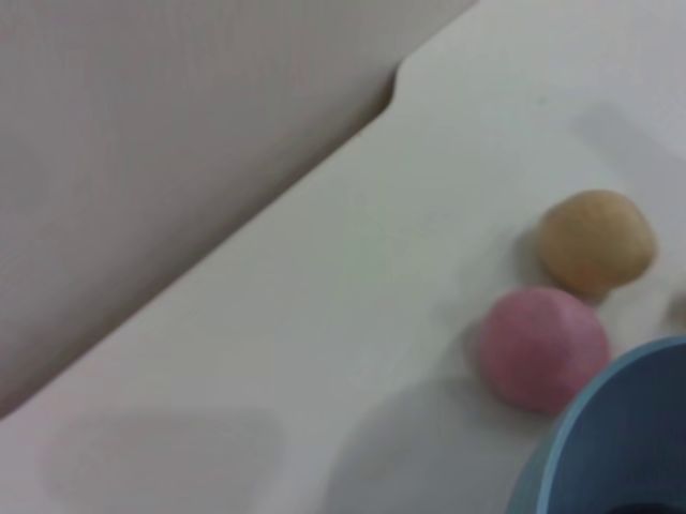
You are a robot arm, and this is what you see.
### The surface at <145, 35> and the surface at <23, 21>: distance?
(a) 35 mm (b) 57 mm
b

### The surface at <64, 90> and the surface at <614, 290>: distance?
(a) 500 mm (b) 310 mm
b

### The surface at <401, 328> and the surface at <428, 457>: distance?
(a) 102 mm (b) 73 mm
b

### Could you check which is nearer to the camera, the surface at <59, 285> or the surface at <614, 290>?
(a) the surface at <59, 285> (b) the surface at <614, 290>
a

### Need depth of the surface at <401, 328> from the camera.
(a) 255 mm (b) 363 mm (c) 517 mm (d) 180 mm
b

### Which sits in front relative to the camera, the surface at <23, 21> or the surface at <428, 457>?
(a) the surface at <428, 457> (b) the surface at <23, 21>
b

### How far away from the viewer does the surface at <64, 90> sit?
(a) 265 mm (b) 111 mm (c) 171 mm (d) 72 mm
a

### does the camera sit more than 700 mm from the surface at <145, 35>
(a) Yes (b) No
b

